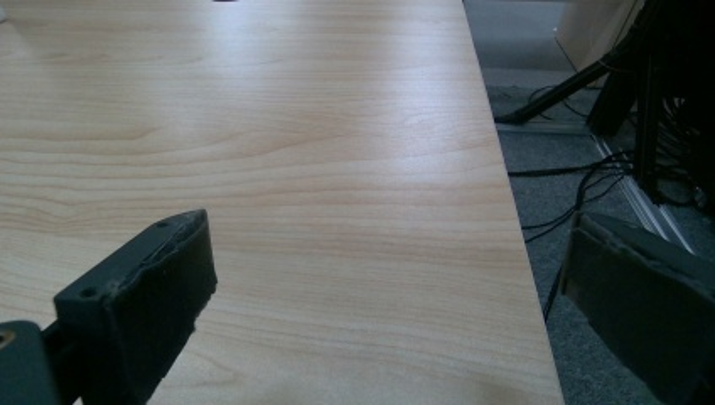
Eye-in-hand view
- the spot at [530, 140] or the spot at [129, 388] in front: the spot at [129, 388]
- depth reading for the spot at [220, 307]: 0.137 m
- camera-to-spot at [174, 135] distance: 0.215 m
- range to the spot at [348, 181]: 0.185 m
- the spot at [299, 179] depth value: 0.186 m
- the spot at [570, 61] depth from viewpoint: 1.735 m
